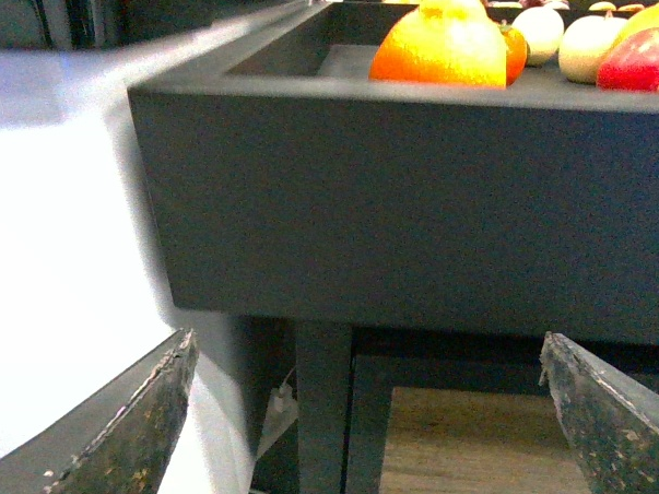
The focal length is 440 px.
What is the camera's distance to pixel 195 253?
187 mm

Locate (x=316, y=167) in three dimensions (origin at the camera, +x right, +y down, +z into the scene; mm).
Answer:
(-5, -30, 164)

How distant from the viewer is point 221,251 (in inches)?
7.32

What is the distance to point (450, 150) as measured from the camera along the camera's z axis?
0.519 ft

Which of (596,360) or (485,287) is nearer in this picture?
(596,360)

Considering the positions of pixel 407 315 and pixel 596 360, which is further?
pixel 407 315

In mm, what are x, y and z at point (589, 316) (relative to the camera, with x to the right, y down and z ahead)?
(114, 30, 189)

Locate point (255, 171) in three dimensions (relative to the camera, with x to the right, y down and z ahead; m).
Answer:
(-0.028, -0.029, 0.167)

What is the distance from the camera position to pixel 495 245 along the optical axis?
17.6 cm

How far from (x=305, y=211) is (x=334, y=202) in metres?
0.012

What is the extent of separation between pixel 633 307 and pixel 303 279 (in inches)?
5.61

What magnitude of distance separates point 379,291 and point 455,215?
46 millimetres

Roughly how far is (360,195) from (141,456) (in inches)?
4.63

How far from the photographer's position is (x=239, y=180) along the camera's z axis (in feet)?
0.554

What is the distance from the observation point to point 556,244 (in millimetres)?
174

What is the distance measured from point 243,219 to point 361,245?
0.049 meters

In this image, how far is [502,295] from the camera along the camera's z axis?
0.614 ft

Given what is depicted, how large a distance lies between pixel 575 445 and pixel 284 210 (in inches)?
4.86

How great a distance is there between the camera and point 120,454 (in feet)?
0.230

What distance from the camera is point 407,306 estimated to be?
193mm
